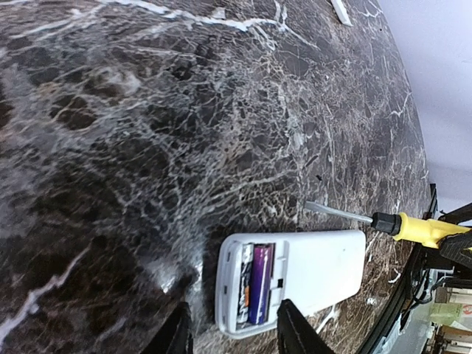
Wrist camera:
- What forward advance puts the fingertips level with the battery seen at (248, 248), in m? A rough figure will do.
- 0.03 m
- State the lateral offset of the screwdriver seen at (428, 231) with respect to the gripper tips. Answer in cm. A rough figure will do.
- 13 cm right
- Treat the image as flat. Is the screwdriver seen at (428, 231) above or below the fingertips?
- above
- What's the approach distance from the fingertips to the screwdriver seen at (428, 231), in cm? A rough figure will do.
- 4 cm
